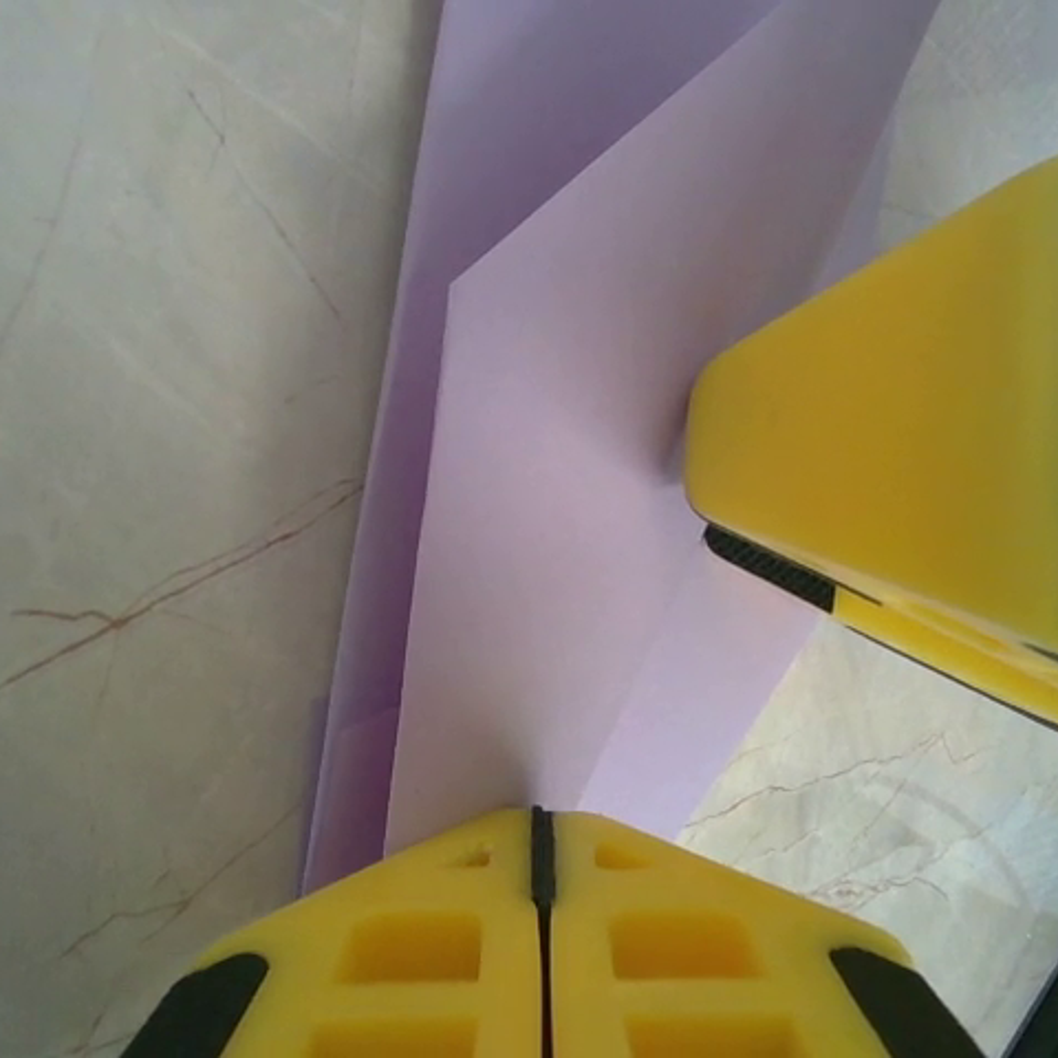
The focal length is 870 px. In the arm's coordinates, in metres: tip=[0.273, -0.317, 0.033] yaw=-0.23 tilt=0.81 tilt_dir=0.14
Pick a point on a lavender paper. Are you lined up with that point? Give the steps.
Lavender paper: at (549, 441)
Where the gripper would land if lowered vertically: (463, 814)
Gap right in the image ≈ 0.014 m
Gap up in the image ≈ 0.043 m
Image right, in the arm's axes = (cos(yaw), sin(yaw)) = (cos(-0.23), sin(-0.23)) = (0.974, -0.228)
Image up, in the arm's axes = (-sin(yaw), cos(yaw)) = (0.228, 0.974)
Move = gap right × image right + gap up × image up = 0.014 × (0.974, -0.228) + 0.043 × (0.228, 0.974) = (0.023, 0.039) m
Target = tip + move = (0.273, -0.317) + (0.023, 0.039) = (0.296, -0.278) m
Length of the move = √(0.023² + 0.039²) = 0.045 m
Lined up (within 0.02 m)? 0.045 ≥ 0.02, so no
